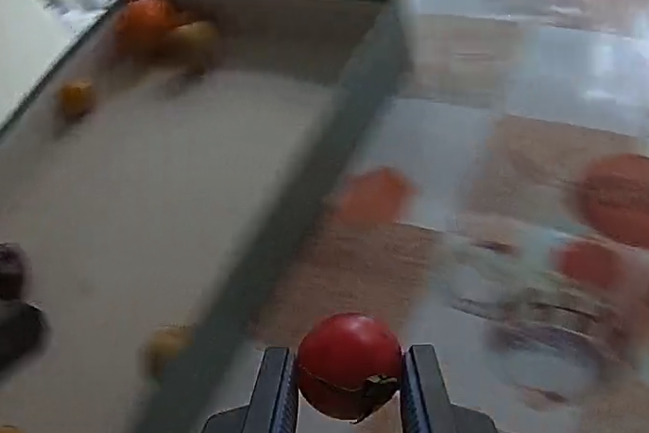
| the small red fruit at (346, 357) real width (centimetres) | 2.3 |
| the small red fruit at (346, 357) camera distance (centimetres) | 11.4 |
